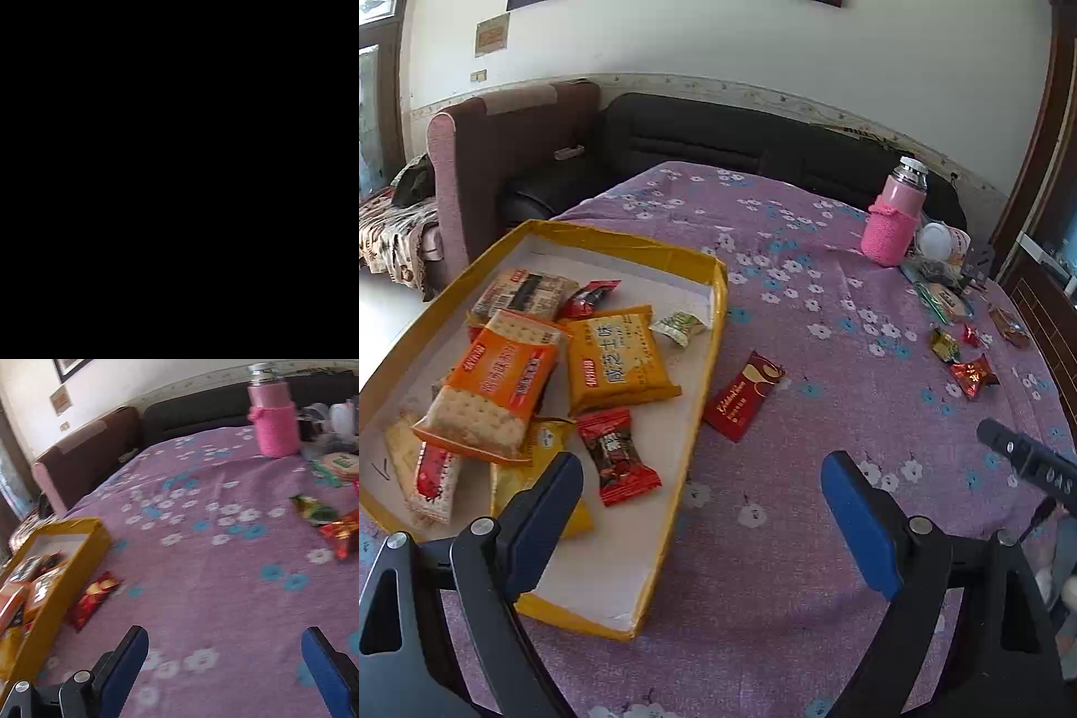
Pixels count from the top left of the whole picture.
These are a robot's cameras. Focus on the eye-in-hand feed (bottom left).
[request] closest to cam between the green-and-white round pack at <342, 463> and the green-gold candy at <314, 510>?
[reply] green-gold candy
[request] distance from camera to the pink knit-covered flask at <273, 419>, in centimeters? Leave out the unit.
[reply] 34.6
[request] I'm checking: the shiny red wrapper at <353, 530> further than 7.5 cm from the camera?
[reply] Yes
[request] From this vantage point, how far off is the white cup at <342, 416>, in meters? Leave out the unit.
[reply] 0.360
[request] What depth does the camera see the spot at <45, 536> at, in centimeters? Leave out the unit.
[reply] 45.2
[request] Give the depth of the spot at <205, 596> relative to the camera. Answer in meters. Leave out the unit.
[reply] 0.220
